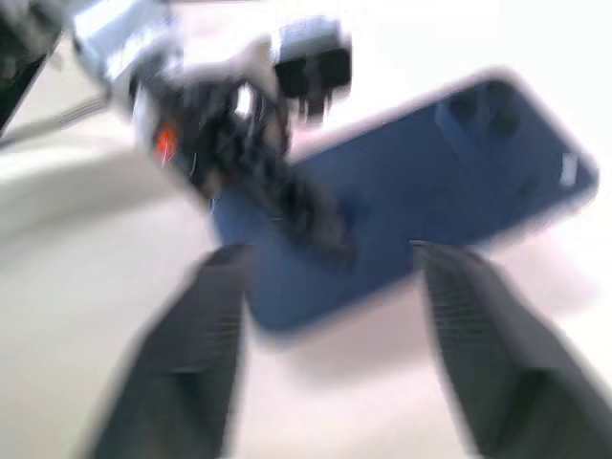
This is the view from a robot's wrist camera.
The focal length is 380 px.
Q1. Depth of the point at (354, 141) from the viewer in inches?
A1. 7.0 inches.

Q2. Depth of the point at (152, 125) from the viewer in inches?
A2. 6.9 inches.

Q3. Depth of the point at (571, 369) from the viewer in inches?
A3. 2.4 inches.

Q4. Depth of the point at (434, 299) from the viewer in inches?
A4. 3.5 inches.

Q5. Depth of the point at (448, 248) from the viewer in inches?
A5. 3.7 inches.

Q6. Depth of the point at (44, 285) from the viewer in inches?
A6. 11.4 inches.

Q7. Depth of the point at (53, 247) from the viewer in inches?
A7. 12.1 inches.

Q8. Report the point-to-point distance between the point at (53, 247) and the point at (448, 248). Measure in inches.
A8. 12.7 inches.

